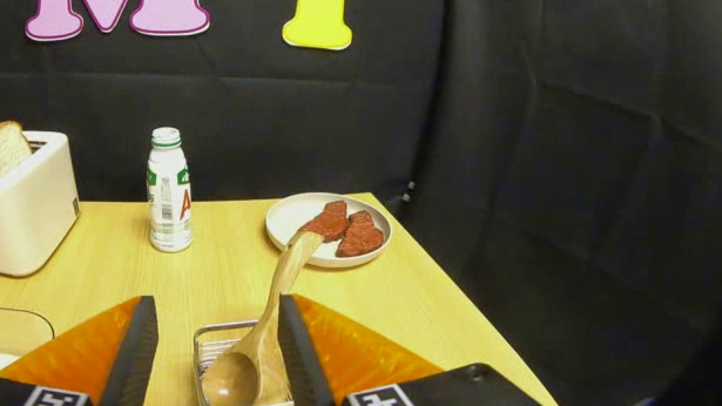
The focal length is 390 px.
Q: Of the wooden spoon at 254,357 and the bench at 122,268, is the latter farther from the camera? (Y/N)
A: Y.
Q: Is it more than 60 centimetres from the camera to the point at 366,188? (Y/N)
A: Y.
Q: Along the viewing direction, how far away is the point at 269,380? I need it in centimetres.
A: 24.2 centimetres.
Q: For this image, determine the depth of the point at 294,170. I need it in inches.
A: 32.9 inches.
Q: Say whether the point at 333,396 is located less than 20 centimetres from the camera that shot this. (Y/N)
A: Y.
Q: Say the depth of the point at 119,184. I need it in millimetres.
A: 647 millimetres.
